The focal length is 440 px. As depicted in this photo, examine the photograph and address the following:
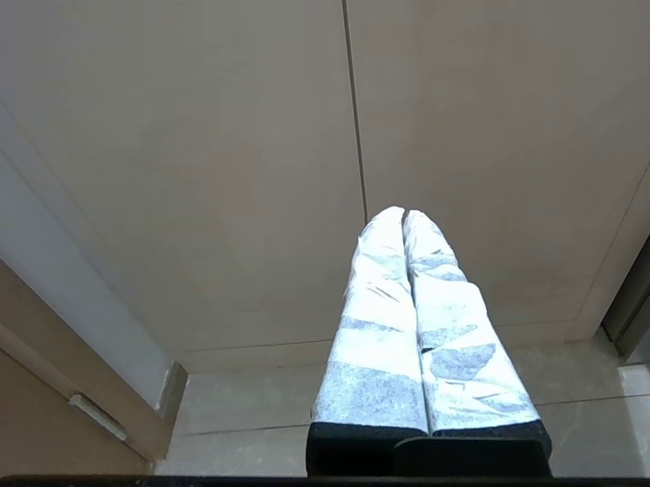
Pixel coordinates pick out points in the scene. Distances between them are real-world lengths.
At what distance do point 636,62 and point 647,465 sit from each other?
2.422 feet

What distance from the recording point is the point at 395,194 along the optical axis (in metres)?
0.671

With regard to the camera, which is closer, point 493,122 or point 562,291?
point 493,122

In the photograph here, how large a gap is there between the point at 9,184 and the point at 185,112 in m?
0.248

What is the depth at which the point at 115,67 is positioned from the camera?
1.728 feet

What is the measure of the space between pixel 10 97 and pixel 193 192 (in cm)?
23.1

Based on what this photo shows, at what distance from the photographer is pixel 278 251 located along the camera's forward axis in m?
0.751

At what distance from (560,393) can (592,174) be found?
19.88 inches

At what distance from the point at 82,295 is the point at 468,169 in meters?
0.622

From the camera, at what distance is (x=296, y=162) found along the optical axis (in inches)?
24.71

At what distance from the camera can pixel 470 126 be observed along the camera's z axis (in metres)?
0.587

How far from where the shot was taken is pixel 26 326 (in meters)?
0.581

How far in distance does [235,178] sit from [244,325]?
0.359 metres

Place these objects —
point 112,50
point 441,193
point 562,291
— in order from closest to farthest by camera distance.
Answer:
point 112,50
point 441,193
point 562,291

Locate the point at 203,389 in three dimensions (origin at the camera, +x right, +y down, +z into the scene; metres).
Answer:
(-0.270, 0.327, 0.998)

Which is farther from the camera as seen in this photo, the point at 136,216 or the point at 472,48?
the point at 136,216

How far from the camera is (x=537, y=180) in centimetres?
65.3

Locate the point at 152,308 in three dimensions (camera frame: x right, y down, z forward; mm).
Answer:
(-319, 122, 842)

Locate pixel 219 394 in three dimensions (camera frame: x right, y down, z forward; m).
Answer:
(-0.233, 0.335, 0.986)

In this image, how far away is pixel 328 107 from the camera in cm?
57.0

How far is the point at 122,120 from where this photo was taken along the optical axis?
0.573 m

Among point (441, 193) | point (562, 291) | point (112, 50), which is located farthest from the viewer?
point (562, 291)

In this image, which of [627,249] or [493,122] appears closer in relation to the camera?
[493,122]
